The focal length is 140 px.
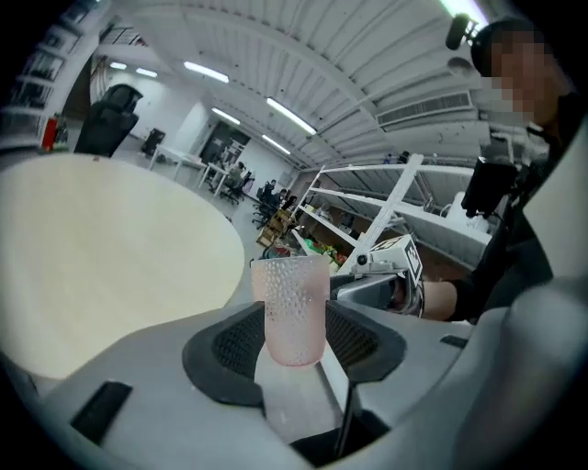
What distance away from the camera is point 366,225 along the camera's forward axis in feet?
6.400

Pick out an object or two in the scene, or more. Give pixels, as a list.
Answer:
- cup (295, 307)

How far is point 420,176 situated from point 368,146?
2064 millimetres

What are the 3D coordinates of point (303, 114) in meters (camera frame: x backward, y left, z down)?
(-2.714, -0.182, -2.845)

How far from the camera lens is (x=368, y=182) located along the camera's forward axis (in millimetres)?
1875

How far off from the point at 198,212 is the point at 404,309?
0.784 metres

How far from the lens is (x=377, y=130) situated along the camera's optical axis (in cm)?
198.8

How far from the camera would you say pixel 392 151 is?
2.181 meters

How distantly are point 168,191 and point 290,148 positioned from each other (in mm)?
5277

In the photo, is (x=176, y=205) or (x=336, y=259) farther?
(x=336, y=259)

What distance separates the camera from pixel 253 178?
400.6cm

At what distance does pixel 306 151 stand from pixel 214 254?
5.289m

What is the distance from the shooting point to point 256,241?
2.650 m

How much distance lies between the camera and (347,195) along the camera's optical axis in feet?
5.148

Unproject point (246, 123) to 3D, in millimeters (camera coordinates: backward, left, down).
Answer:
(-4139, 1795, -4021)

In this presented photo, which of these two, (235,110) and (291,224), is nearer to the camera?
(291,224)

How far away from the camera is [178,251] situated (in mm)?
321

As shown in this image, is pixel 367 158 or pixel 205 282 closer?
pixel 205 282
